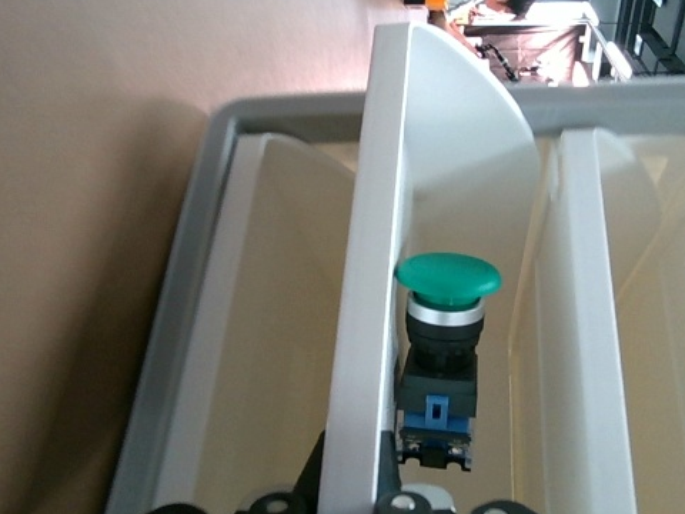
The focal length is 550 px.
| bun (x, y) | Not found |
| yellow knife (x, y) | Yellow knife not visible |
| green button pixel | column 445, row 279 |
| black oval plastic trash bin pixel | Not visible |
